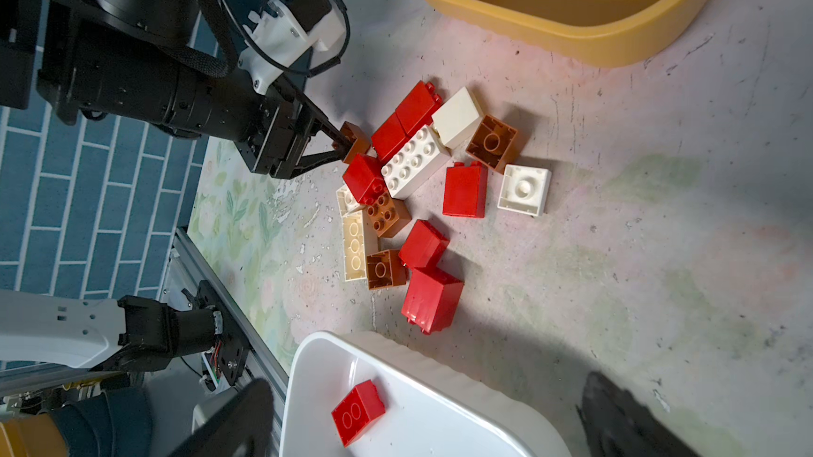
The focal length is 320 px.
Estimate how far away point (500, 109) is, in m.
0.265
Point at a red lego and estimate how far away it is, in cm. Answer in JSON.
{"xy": [359, 409], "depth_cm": 29.3}
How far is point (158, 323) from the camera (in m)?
0.436
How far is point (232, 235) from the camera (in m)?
0.535
